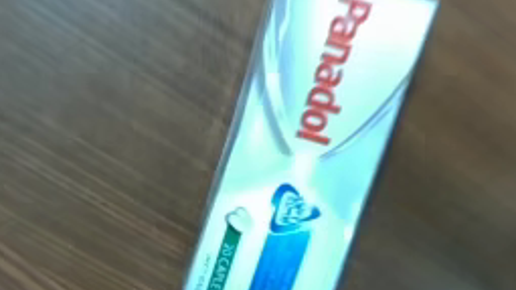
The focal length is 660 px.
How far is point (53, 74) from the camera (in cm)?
23.3
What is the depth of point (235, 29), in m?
0.231
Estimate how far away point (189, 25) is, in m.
0.231
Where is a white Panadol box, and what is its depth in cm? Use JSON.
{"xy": [347, 23], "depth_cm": 20.7}
